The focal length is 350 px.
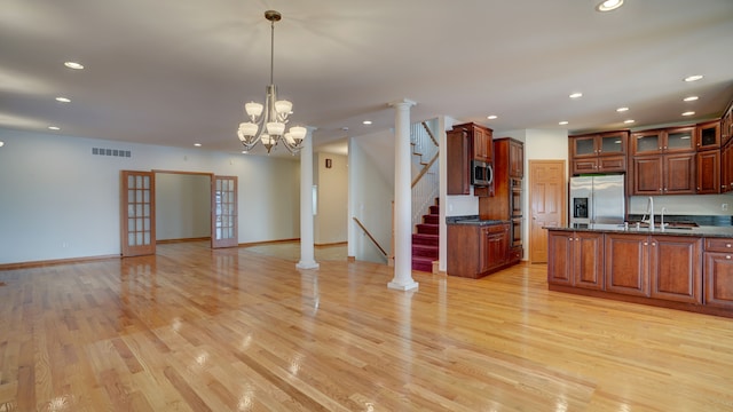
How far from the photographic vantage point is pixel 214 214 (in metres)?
9.58

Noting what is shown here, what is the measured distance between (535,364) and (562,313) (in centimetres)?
155

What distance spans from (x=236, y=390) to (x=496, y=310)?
9.55 ft

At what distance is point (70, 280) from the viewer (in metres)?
5.75

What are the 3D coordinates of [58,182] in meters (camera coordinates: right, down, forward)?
(-6.53, -0.50, 7.45)

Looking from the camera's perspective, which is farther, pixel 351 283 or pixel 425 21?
pixel 351 283

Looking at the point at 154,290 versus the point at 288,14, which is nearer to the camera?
the point at 288,14

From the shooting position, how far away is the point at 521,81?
4148 millimetres

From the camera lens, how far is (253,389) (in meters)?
2.34

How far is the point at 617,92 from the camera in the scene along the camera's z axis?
14.9 feet

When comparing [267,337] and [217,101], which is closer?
[267,337]

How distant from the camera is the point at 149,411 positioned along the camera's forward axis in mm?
2111

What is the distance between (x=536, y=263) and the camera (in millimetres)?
7020

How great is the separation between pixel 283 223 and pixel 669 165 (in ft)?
31.3

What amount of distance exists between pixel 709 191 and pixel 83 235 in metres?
12.1

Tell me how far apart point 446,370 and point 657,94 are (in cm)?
472

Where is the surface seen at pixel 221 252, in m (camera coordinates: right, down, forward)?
(-3.68, 1.18, 8.92)

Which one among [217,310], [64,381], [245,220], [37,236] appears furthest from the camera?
[245,220]

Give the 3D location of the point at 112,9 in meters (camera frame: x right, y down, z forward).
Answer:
(-1.84, -1.43, 2.55)

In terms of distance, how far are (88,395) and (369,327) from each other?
2.20 m

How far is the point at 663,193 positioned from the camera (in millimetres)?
6199

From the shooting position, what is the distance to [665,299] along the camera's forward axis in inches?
160

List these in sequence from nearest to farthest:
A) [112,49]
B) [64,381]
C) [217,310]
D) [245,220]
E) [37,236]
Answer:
1. [64,381]
2. [112,49]
3. [217,310]
4. [37,236]
5. [245,220]
